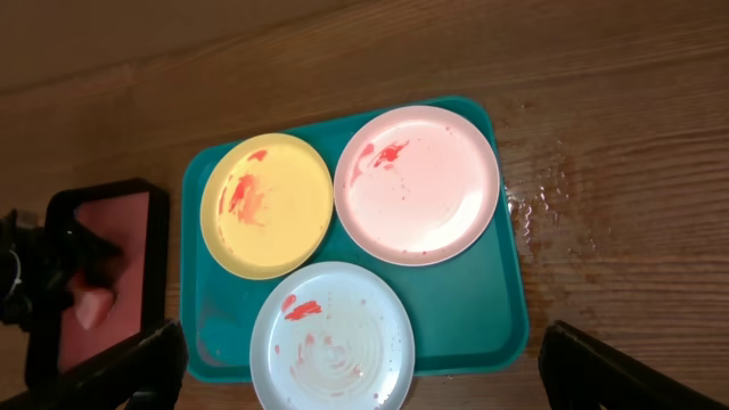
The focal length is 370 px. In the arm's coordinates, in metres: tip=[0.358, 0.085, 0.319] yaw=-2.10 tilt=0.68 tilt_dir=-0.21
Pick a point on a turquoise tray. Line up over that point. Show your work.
Turquoise tray: at (461, 294)
Spot straight below the gripper: (437, 296)
Error right in the picture ≈ 0.026 m
Error up in the picture ≈ 0.003 m
Picture right, in the arm's axes = (cos(yaw), sin(yaw)) = (cos(-2.10), sin(-2.10)) = (-0.505, -0.863)
Picture up, in the arm's axes = (-sin(yaw), cos(yaw)) = (0.863, -0.505)
Move = error right × picture right + error up × picture up = 0.026 × (-0.505, -0.863) + 0.003 × (0.863, -0.505) = (-0.011, -0.024) m
New position = tip + move = (0.358, 0.085) + (-0.011, -0.024) = (0.347, 0.061) m
Length of the move = √((-0.011)² + (-0.024)²) = 0.026 m
Lined up to begin with (within 0.02 m)? 0.026 ≥ 0.02, so no
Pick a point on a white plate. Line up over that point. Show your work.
White plate: at (333, 343)
Spot straight below the gripper: (437, 296)
Error right in the picture ≈ -0.116 m
Error up in the picture ≈ -0.052 m
Picture right, in the arm's axes = (cos(yaw), sin(yaw)) = (cos(-2.10), sin(-2.10)) = (-0.505, -0.863)
Picture up, in the arm's axes = (-sin(yaw), cos(yaw)) = (0.863, -0.505)
Move = error right × picture right + error up × picture up = -0.116 × (-0.505, -0.863) + (-0.052) × (0.863, -0.505) = (0.014, 0.126) m
New position = tip + move = (0.358, 0.085) + (0.014, 0.126) = (0.372, 0.211) m
Length of the move = √(0.014² + 0.126²) = 0.127 m
Lined up to begin with (within 0.02 m)? 0.127 ≥ 0.02, so no
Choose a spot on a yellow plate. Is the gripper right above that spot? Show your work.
Yellow plate: at (267, 205)
Spot straight below the gripper: (437, 296)
Error right in the picture ≈ -0.213 m
Error up in the picture ≈ 0.112 m
Picture right, in the arm's axes = (cos(yaw), sin(yaw)) = (cos(-2.10), sin(-2.10)) = (-0.505, -0.863)
Picture up, in the arm's axes = (-sin(yaw), cos(yaw)) = (0.863, -0.505)
Move = error right × picture right + error up × picture up = -0.213 × (-0.505, -0.863) + 0.112 × (0.863, -0.505) = (0.204, 0.127) m
New position = tip + move = (0.358, 0.085) + (0.204, 0.127) = (0.562, 0.212) m
Length of the move = √(0.204² + 0.127²) = 0.240 m
Lined up (within 0.02 m)? 0.240 ≥ 0.02, so no
